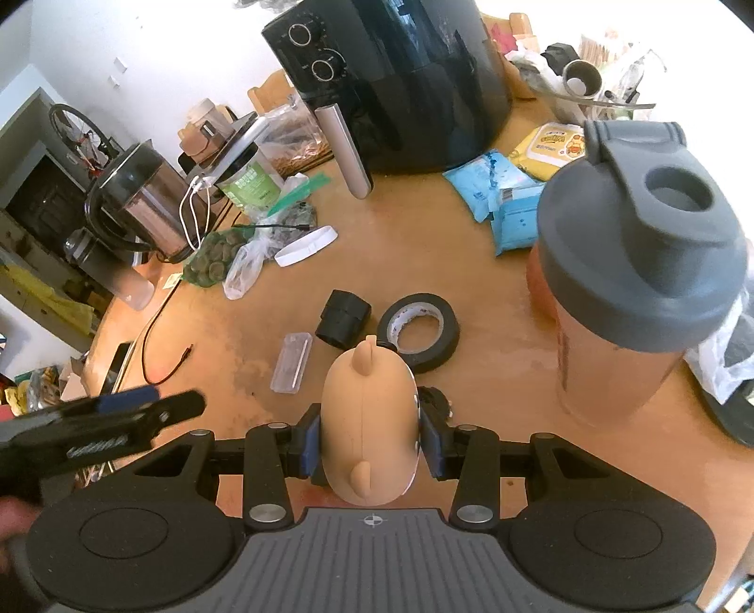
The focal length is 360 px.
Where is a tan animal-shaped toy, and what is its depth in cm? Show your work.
Location: (370, 401)
Edge pixels: (321, 420), (418, 420)
Size in pixels = 418 - 321 = 97 px
Real size ≈ 3.4 cm
Depth = focal length * real size / size in pixels = 360 * 3.4 / 97 = 12.6 cm
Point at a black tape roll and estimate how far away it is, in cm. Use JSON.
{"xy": [414, 305], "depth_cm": 32.1}
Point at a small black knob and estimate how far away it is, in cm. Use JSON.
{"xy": [328, 67], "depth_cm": 31.9}
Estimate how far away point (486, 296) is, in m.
0.31
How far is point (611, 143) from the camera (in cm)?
8.5
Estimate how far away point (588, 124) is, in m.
0.10
